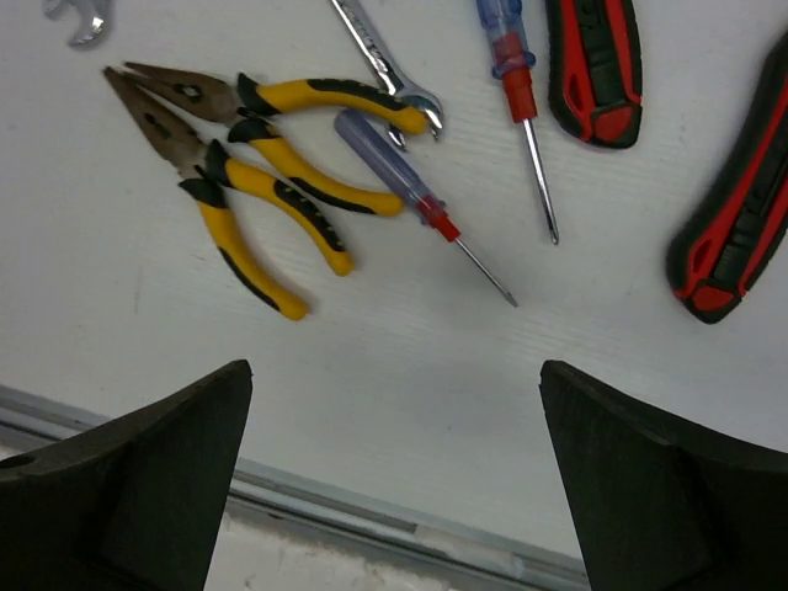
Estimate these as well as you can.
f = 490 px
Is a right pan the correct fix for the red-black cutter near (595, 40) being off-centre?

yes

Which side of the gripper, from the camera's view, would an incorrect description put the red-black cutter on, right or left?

left

